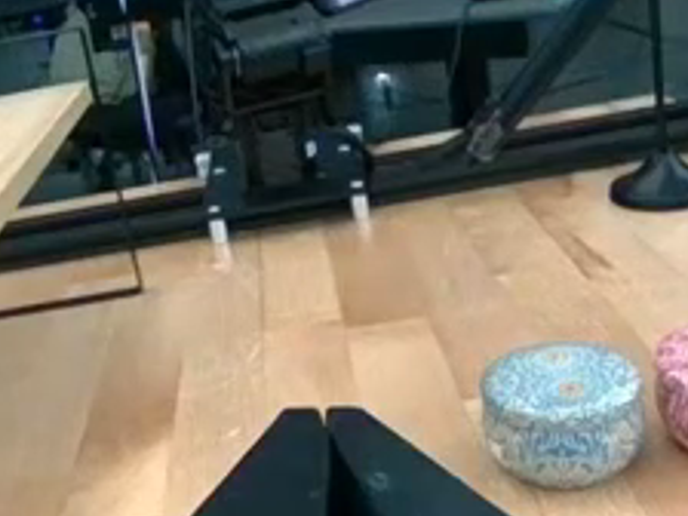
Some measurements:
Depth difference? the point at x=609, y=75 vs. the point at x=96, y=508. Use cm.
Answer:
by 46.1 centimetres
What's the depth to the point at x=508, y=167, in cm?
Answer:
About 78.0 centimetres from the camera.
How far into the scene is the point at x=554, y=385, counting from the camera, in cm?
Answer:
About 41.1 centimetres from the camera.
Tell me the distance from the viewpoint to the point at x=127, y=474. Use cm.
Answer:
45.7 centimetres or so.
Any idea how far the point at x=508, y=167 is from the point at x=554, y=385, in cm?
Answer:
Approximately 39.0 centimetres.
